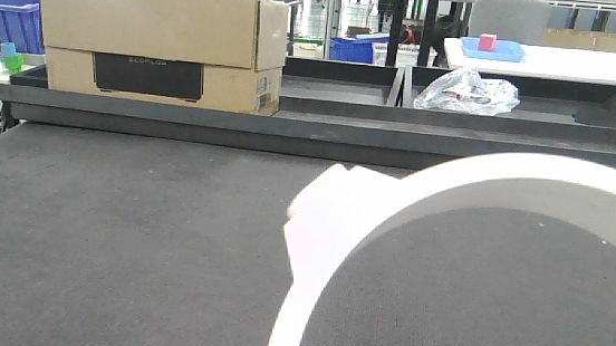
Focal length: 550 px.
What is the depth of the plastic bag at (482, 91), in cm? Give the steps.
Actual size ≈ 27.6 cm
Opposite edges: (426, 86), (518, 95)
Size in the image = √((518 − 426)² + (95 − 86)²) = 92 px
Depth = focal length × actual size ÷ size in the image = 550 × 27.6 ÷ 92 = 165.0 cm
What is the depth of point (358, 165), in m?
1.088
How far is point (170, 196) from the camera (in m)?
0.956
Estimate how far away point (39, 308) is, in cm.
67.4
